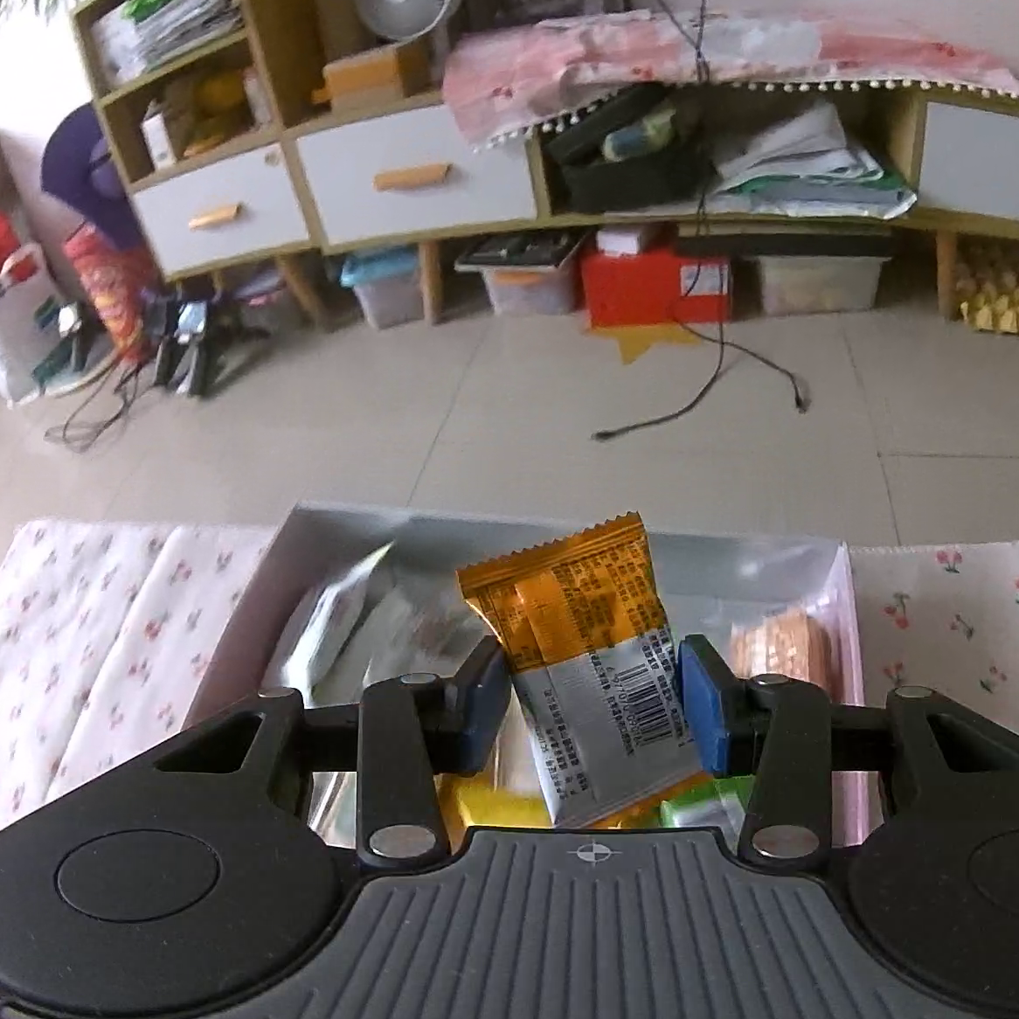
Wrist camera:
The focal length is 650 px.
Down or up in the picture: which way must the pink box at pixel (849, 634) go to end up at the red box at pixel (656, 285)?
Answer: up
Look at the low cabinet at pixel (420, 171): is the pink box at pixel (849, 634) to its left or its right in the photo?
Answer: right
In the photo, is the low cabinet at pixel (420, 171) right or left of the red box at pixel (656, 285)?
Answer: left
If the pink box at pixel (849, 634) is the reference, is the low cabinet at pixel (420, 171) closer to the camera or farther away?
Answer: farther
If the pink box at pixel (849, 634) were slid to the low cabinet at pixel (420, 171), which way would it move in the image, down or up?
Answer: up
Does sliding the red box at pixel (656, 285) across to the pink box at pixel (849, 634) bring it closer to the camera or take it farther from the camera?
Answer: closer
